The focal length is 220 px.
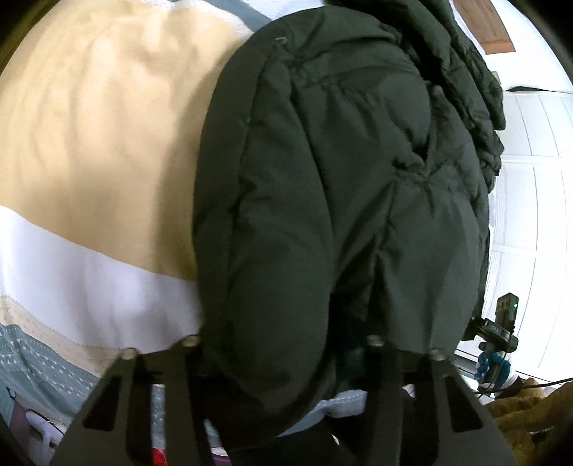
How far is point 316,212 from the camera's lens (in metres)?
0.096

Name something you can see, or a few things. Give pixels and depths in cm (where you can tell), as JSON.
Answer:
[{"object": "bed", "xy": [90, 143]}, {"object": "dark green puffer jacket", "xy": [340, 186], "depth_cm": 11.2}, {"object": "white panelled wall", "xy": [537, 179]}]

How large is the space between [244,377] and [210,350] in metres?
0.019

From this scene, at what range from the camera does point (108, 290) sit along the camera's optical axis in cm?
9.6

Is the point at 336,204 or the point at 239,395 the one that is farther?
the point at 336,204

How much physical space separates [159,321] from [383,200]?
15.2 centimetres

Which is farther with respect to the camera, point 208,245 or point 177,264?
point 177,264

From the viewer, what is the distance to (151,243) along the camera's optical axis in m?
0.109

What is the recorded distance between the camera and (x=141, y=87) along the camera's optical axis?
9.0 cm

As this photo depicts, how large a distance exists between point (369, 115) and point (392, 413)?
152mm

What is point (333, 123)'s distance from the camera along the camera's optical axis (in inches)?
4.49

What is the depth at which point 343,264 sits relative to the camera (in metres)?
0.114

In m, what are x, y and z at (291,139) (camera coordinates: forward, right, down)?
(0.097, 0.004, -0.049)

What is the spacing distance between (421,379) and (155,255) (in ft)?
0.465

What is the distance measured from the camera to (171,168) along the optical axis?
0.359 feet

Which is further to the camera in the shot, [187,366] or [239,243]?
[239,243]

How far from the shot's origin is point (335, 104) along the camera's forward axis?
11.3cm

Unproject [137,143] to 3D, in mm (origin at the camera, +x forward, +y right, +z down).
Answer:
(97, -83, -56)
